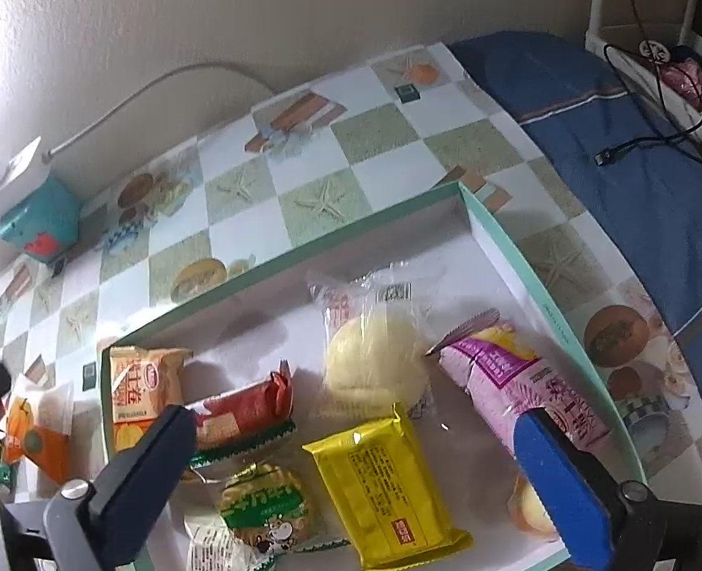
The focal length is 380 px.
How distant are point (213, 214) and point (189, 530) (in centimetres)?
25.8

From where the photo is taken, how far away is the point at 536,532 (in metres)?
0.16

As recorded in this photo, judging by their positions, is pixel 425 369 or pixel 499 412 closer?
pixel 499 412

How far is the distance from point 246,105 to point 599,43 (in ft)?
1.53

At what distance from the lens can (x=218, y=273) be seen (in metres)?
0.29

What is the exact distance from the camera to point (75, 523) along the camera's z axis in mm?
50

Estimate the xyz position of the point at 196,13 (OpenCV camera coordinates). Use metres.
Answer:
(-0.151, -0.269, 0.284)

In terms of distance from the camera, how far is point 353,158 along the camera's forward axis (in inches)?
12.57

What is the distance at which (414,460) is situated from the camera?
16.7 cm

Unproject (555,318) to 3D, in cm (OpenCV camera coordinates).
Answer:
(11.7, 1.8, 19.7)

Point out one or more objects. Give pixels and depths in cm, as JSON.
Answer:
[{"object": "purple packet", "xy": [519, 387], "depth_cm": 16.2}, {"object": "orange packet", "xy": [139, 387], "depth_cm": 21.4}, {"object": "round yellow bun", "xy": [376, 356], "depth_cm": 19.0}, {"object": "red bar", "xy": [245, 412], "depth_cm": 18.9}, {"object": "yellow packet", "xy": [382, 487], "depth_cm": 16.8}, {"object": "green round biscuit", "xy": [267, 505], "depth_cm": 17.6}]

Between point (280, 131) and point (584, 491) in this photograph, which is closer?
point (584, 491)

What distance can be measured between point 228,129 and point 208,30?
11.3cm

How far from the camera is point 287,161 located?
337 mm

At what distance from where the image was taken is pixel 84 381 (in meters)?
0.28

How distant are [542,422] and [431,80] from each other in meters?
0.35

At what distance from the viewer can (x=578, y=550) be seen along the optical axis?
0.197 feet

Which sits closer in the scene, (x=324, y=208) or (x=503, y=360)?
(x=503, y=360)
